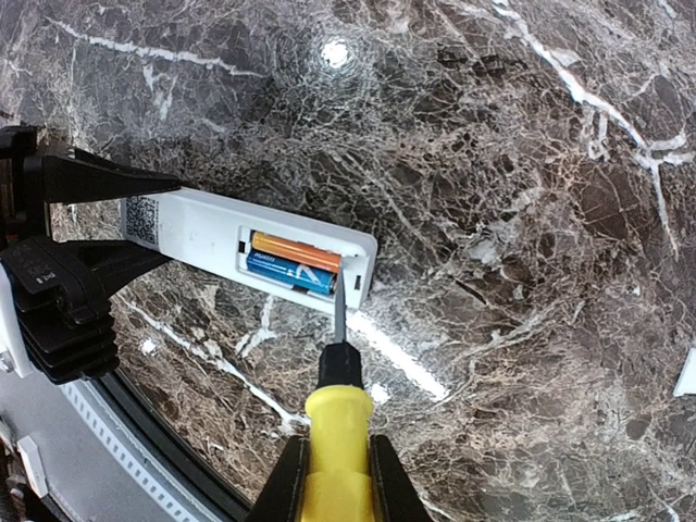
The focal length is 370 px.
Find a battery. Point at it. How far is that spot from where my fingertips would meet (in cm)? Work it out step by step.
Where the fingertips would meet: at (339, 451), depth ≈ 9.4 cm
Battery: at (300, 252), depth ≈ 16.2 cm
Forward = object depth − fingertip depth = 16.2 − 9.4 = 6.8 cm
Right of the fingertips ≈ -1.7 cm
Down from the fingertips ≈ -5.6 cm
Distance = √(forward² + right² + down²) = √(6.8² + (-1.7)² + (-5.6)²) = 9.0 cm
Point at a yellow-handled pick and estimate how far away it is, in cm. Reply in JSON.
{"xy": [339, 408], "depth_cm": 8.8}
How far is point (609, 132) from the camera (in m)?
0.12
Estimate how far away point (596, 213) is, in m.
0.14
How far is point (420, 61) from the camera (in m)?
0.15
